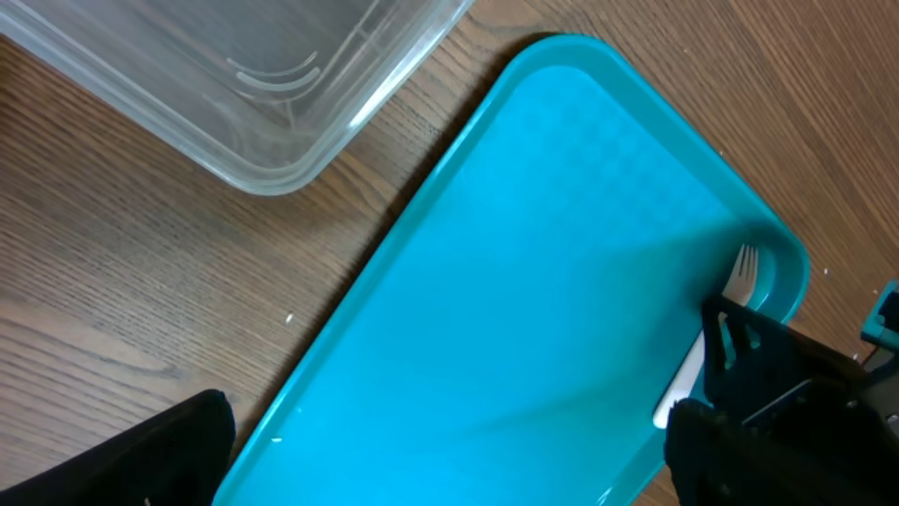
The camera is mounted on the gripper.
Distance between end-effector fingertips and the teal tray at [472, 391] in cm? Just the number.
23.5
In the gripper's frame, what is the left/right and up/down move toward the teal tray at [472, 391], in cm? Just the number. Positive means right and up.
1.6, -15.6
